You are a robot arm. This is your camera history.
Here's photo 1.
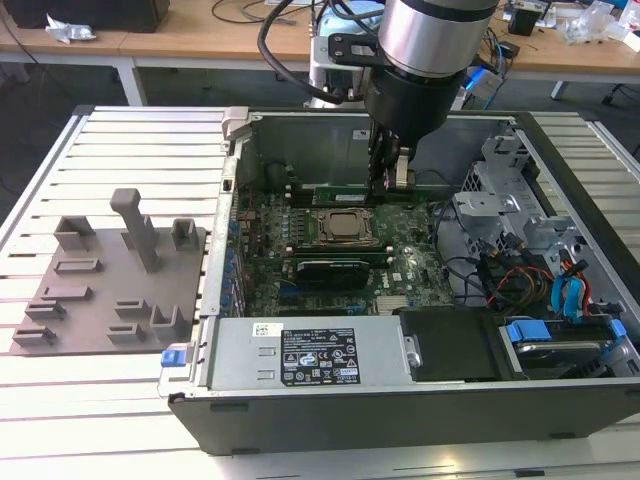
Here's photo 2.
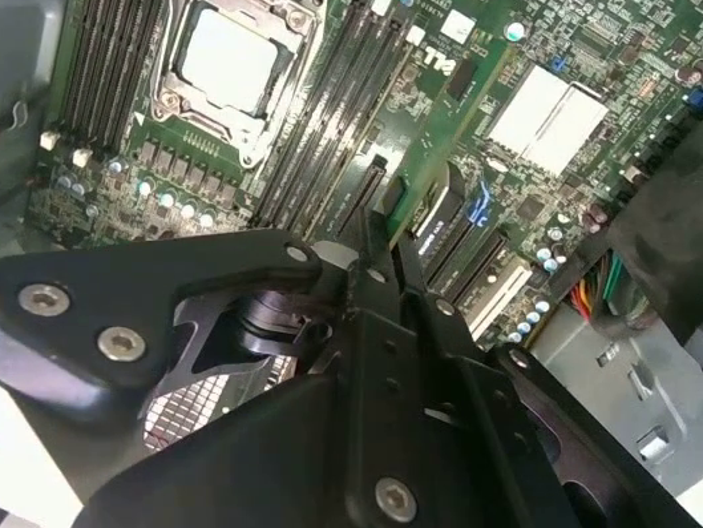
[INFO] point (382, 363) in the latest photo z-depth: 4 inches
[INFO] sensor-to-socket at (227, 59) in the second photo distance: 11 inches
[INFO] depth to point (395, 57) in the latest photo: 11 inches
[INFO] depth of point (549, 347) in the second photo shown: 13 inches
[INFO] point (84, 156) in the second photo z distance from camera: 12 inches
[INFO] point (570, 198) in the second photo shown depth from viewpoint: 12 inches
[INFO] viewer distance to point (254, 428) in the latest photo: 3 inches
